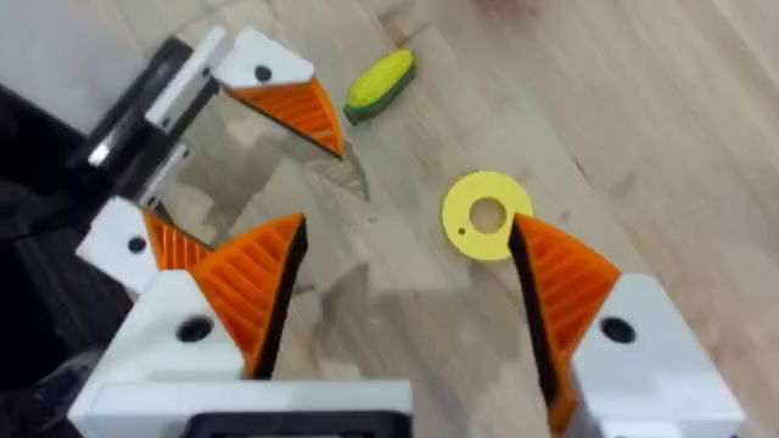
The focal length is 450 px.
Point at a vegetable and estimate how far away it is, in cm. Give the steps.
Position in the image: (380, 80)
Edge pixels: (348, 117), (412, 52)
Span in pixels = sqrt((412 - 348)**2 + (117 - 52)**2) = 91 px
Actual span ~ 9.4 cm
Distance from the camera = focal length * actual span / span in pixels = 450 * 9.4 / 91 = 46.5 cm
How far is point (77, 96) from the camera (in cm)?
24.6
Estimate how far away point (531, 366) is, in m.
0.42
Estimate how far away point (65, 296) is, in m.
1.50
